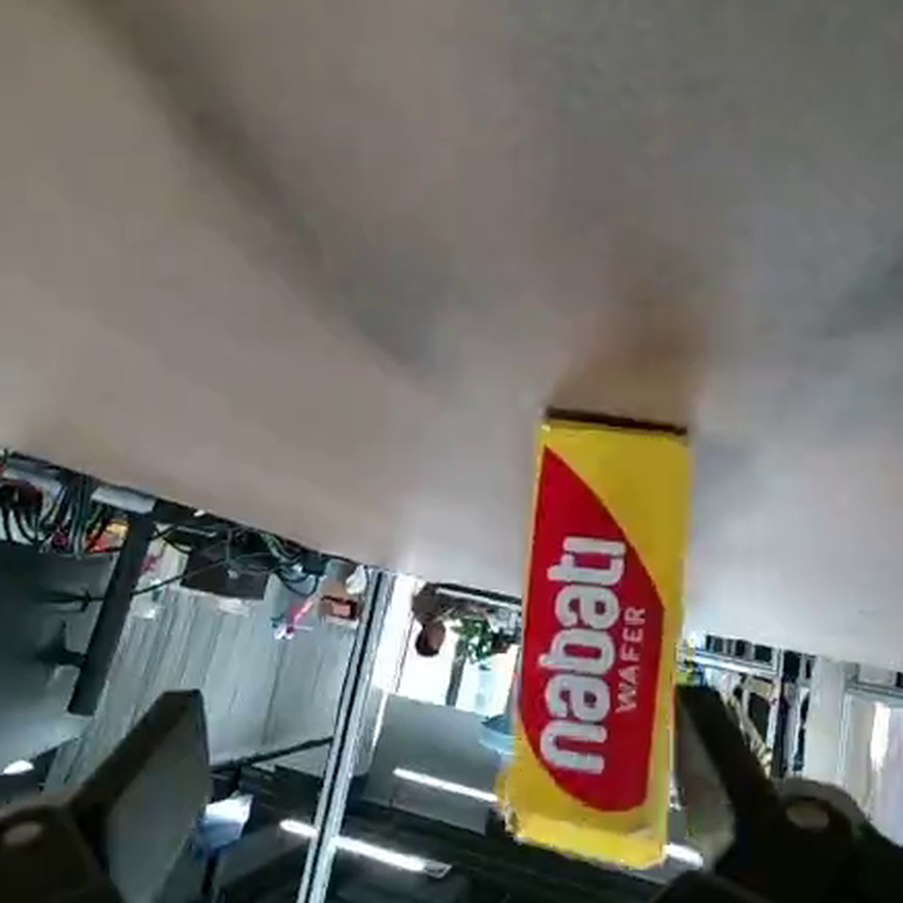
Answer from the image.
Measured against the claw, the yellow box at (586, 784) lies right.
